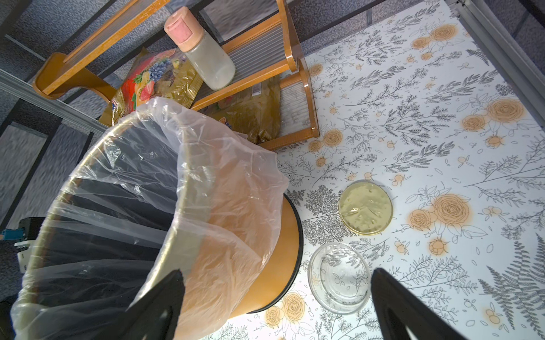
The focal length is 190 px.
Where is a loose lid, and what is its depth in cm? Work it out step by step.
Location: (365, 207)
Edges: (347, 226), (384, 190)
Span in pixels = √((384 − 347)² + (226 − 190)²) = 52 px
True span ≈ 8.4 cm
Distance = focal length × true span ÷ span in pixels = 190 × 8.4 ÷ 52 = 30.7 cm
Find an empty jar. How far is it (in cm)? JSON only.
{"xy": [339, 280], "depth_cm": 30.8}
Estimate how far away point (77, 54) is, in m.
0.39
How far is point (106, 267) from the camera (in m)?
0.24
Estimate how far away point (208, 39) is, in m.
0.31
